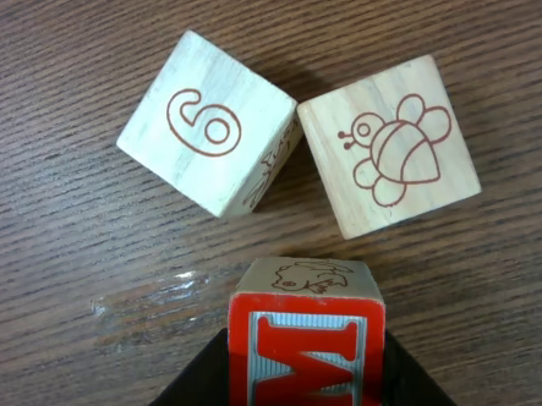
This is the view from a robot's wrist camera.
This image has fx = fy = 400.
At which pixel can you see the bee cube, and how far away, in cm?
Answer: (389, 146), 7.9 cm
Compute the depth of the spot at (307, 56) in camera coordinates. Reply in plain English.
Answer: The distance between the camera and the spot at (307, 56) comes out to 11.2 cm.
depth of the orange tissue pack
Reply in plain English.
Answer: I can't spot any orange tissue pack.
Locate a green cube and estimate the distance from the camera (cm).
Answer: I'd need a view that shows the green cube, and this one doesn't.
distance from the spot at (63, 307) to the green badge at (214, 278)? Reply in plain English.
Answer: I don't see the green badge anywhere in the frame.
